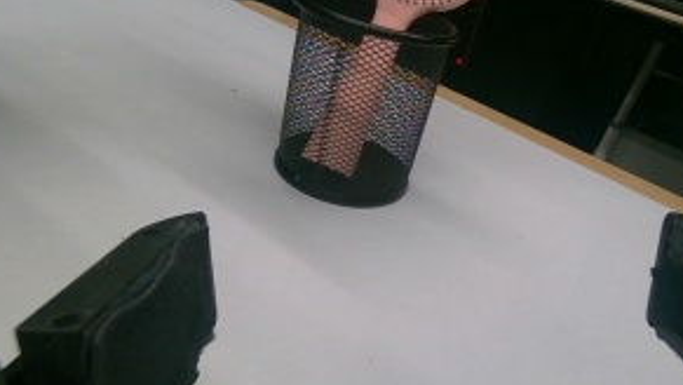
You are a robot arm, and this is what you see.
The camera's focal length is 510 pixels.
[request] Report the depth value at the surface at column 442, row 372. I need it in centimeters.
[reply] 19.8 cm
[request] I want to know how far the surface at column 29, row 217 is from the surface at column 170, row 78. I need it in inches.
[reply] 7.3 in
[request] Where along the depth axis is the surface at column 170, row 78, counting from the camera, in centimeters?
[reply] 38.8 cm
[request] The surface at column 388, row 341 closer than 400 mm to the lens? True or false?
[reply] True
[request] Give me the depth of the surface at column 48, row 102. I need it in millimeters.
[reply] 318 mm
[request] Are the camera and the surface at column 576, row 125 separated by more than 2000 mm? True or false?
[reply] False
